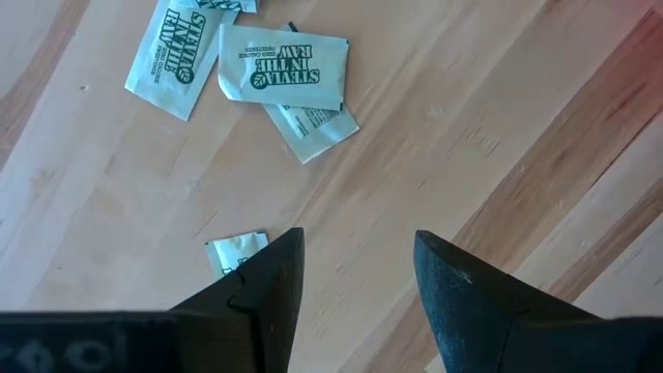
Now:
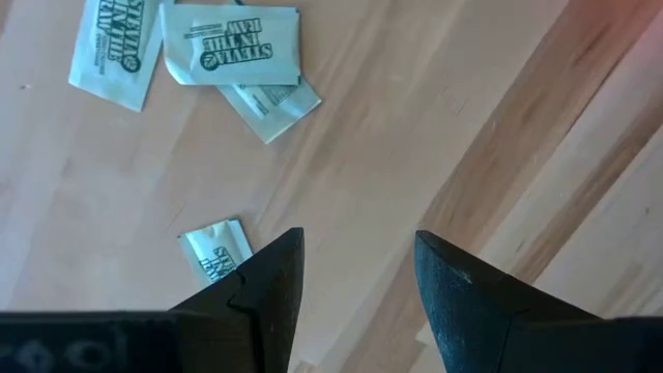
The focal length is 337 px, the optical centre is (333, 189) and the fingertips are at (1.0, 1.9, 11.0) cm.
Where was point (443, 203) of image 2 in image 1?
[467, 238]
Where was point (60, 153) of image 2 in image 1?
[105, 153]
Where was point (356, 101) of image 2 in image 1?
[393, 132]
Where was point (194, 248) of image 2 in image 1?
[219, 257]
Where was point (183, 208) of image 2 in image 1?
[214, 217]
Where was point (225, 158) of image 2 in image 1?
[261, 172]
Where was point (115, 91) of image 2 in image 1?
[166, 100]
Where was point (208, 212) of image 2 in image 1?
[237, 223]
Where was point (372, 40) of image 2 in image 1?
[415, 77]
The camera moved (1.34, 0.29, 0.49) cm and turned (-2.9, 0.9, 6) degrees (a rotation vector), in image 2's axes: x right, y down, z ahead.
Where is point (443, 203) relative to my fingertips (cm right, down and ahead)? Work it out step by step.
Same point in image 1: (467, 238)
Lens distortion: small
Without the rotation = (467, 238) rotated by (2.9, -0.9, -6) degrees = (464, 207)
Shift in x = 464 - 443 = 21 px
Pixels from centre = 464 - 333 = 131 px
Depth = (focal length × move right - pixels from centre × move ahead) / shift = (337 × 1.34 - 131 × 0.49) / 21 = (451.58 - 64.19) / 21 = 387.39 / 21 = 18.4 cm
Right of the camera = (x - centre x) × depth / focal length = (443 - 333) × 18.4 / 337 = 6.0 cm
Down from the camera = (y - centre y) × depth / focal length = (203 - 189) × 18.4 / 337 = 0.8 cm
Offset = (right, down, depth) - fingertips = (6.0, 0.8, 18.4) - (1.0, 1.9, 11.0) = (5.0, -1.1, 7.4) cm
Between the fingers? no
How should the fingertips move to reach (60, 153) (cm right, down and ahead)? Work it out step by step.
Same point in image 1: (105, 153)
Lens distortion: small
Without the rotation = (105, 153) rotated by (2.9, -0.9, -6) degrees = (93, 160)
Shift in x = 93 - 60 = 33 px
Pixels from centre = 93 - 333 = -240 px
Depth = (focal length × move right - pixels from centre × move ahead) / shift = (337 × 1.34 - (-240) × 0.49) / 33 = (451.58 - (-117.6)) / 33 = 569.18 / 33 = 17.2 cm
Right of the camera ≈ -14.1 cm
Down from the camera ≈ -1.9 cm
Offset = (right, down, depth) - fingertips = (-14.1, -1.9, 17.2) - (1.0, 1.9, 11.0) = (-15.1, -3.8, 6.2) cm
Between the fingers? no
